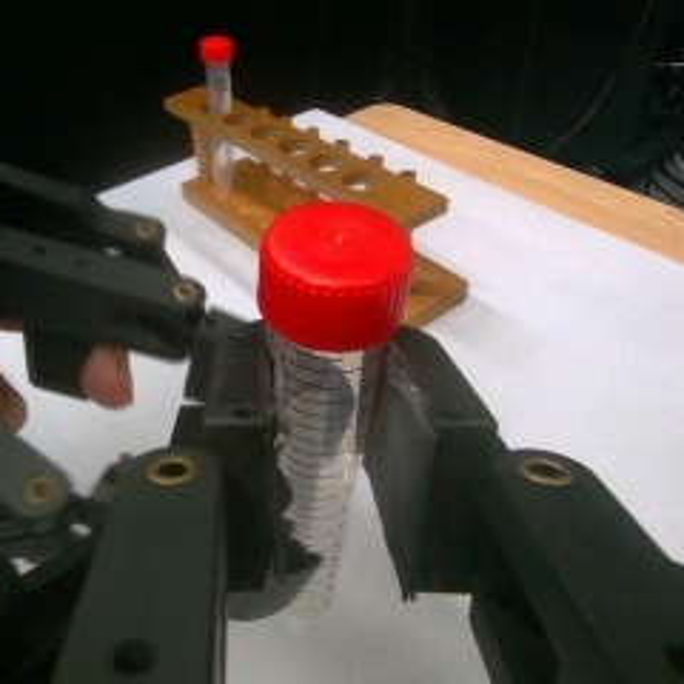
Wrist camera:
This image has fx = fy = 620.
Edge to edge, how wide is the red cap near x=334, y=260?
0.016 meters.
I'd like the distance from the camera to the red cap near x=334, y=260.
0.068 meters.
